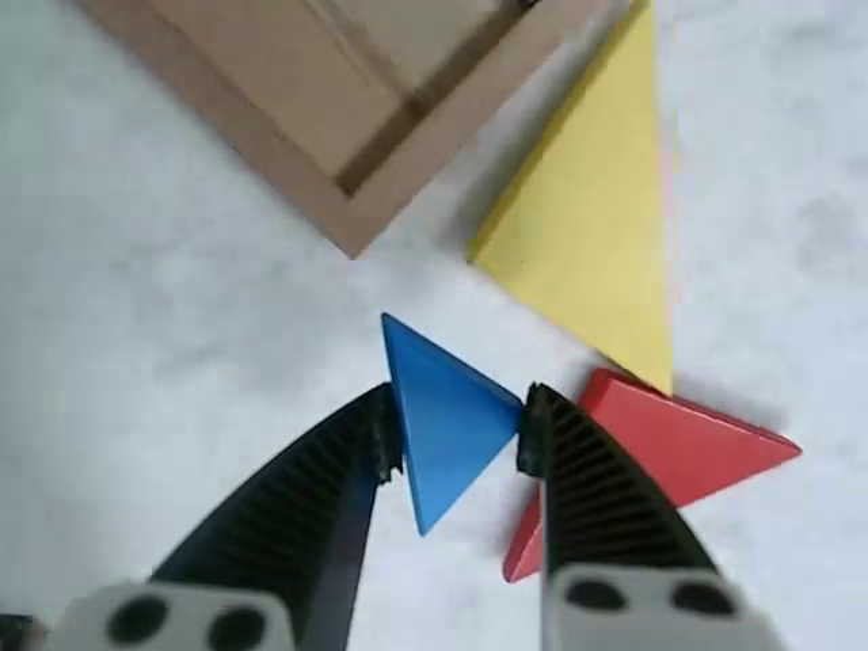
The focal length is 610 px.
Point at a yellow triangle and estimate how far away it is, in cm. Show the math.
Position in the image: (571, 238)
Opposite edges: (495, 206), (662, 197)
Span in the image = sqrt((662 - 495)^2 + (206 - 197)^2) = 167 px
True span ≈ 4.0 cm
Depth = focal length * true span / span in the image = 610 * 4.0 / 167 = 14.6 cm
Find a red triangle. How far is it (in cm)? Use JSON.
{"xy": [697, 450], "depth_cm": 16.8}
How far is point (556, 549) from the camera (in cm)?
8.4
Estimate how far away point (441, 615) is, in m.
0.186
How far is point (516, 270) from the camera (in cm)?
14.5
